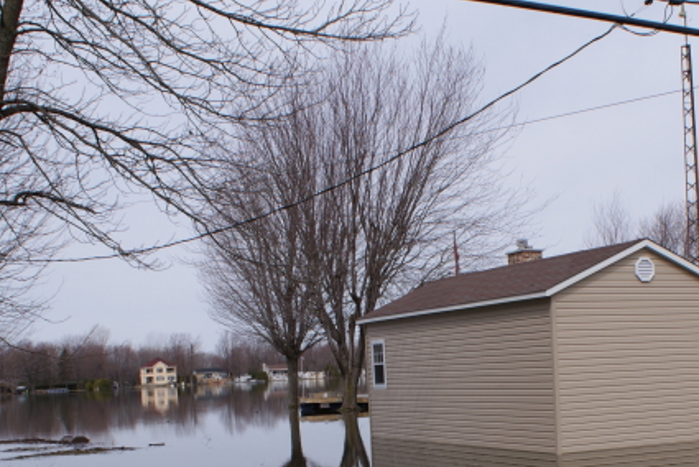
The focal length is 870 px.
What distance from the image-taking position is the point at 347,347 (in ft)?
101

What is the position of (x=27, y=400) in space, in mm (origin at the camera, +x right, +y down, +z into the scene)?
(-21161, 11109, 60301)

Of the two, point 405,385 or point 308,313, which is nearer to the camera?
point 405,385

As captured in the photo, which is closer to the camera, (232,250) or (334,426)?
(232,250)

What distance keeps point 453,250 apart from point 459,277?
28.4ft

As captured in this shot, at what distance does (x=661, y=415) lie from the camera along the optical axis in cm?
1489

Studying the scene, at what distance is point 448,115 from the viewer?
1079 inches

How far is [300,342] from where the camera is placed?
3467 cm

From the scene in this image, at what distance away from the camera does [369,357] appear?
21220 millimetres

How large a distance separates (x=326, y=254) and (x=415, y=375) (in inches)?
413

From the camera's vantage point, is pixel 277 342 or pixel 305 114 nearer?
pixel 305 114

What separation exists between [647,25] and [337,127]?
70.7 ft

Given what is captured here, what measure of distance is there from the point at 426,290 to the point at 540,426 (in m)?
6.75

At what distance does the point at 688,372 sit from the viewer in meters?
15.3

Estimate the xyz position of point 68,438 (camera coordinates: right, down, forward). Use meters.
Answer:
(-7.68, 5.66, 24.93)

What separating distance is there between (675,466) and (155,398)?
157ft

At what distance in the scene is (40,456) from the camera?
813 inches

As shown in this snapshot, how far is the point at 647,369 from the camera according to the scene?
14810 mm

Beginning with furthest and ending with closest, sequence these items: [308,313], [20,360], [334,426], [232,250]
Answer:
[308,313] > [334,426] > [20,360] > [232,250]

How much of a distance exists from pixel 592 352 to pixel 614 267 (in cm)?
161

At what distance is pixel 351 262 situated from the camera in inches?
1139

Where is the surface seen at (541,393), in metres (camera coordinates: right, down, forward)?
(3.21, 2.68, 14.17)

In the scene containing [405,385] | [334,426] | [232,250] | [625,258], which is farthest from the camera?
[334,426]
